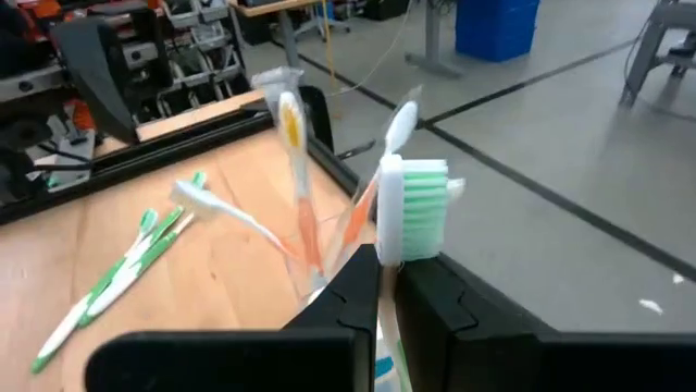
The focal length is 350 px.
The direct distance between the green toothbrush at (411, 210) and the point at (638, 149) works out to 2175 millimetres.
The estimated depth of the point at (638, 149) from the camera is 1710 millimetres.
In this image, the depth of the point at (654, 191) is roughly 1484 millimetres.
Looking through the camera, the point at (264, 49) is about 3582 millimetres away.
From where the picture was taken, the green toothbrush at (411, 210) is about 84 millimetres away.
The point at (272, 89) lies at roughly 187 millimetres from the camera.
